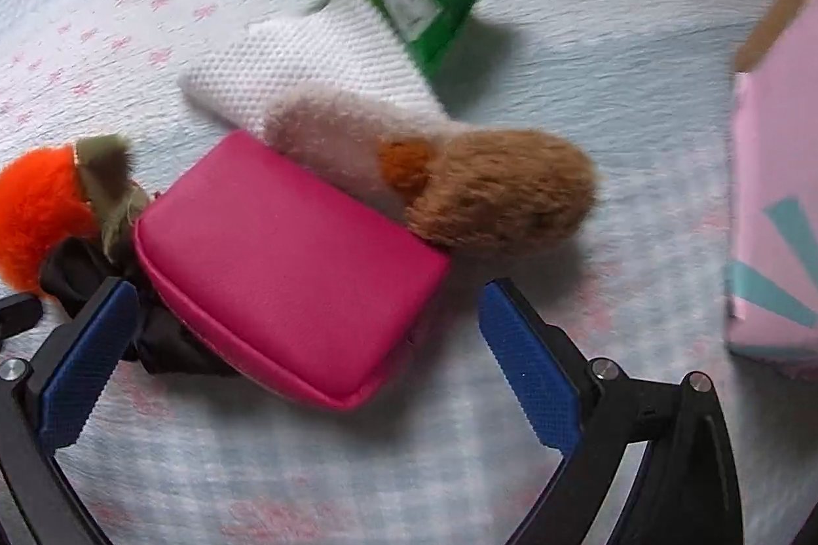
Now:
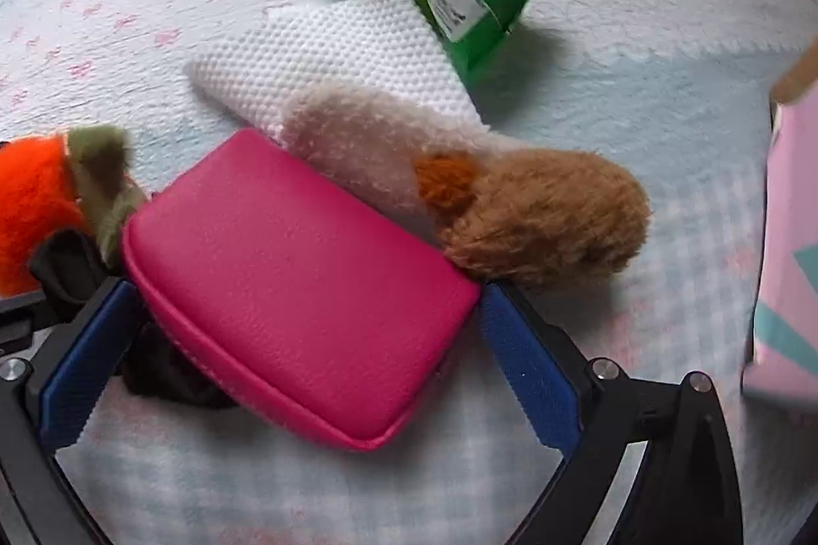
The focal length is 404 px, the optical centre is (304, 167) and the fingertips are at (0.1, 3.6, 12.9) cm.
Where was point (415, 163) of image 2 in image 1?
[377, 151]
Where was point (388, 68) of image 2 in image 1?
[355, 69]
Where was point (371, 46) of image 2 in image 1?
[341, 51]
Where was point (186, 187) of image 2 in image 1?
[184, 185]
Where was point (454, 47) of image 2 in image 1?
[413, 46]
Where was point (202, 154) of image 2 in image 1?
[198, 157]
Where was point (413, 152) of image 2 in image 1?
[374, 141]
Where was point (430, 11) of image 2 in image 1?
[391, 16]
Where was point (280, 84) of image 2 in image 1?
[262, 90]
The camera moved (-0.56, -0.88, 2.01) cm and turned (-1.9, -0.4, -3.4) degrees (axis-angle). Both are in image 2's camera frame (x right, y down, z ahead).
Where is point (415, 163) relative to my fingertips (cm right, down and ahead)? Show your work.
Same point in image 1: (377, 151)
Lens distortion: small
Corrected for the turn = (377, 151) rotated by (1.9, 0.4, 3.4) degrees = (381, 142)
Shift in x = 381 − 415 = -34 px
Pixels from centre = 381 − 304 = 77 px
Depth = (focal length × move right − pixels from centre × move ahead) ÷ shift = (404 × (-0.56) − 77 × 2.01) ÷ (-34) = (-226.24 − 154.77) ÷ (-34) = -381.01 ÷ (-34) = 11.2 cm
Right of the camera = (x − centre x) × depth ÷ focal length = (415 − 304) × 11.2 ÷ 404 = 3.1 cm
Down from the camera = (y − centre y) × depth ÷ focal length = (163 − 167) × 11.2 ÷ 404 = -0.1 cm
Offset = (right, down, depth) − fingertips = (3.1, -0.1, 11.2) − (0.1, 3.6, 12.9) = (3.0, -3.7, -1.7) cm
Would closing now pinch that exact spot? no
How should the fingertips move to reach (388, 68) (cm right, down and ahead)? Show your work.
Same point in image 1: (355, 69)
Lens distortion: small
Corrected for the turn = (355, 69) rotated by (1.9, 0.4, 3.4) degrees = (364, 58)
Shift in x = 364 − 388 = -24 px
Pixels from centre = 364 − 304 = 60 px
Depth = (focal length × move right − pixels from centre × move ahead) ÷ shift = (404 × (-0.56) − 60 × 2.01) ÷ (-24) = (-226.24 − 120.6) ÷ (-24) = -346.84 ÷ (-24) = 14.5 cm
Right of the camera ≈ 3.1 cm
Down from the camera ≈ -3.7 cm
Offset = (right, down, depth) − fingertips = (3.1, -3.7, 14.5) − (0.1, 3.6, 12.9) = (3.0, -7.3, 1.6) cm
Would closing now pinch that exact spot? no
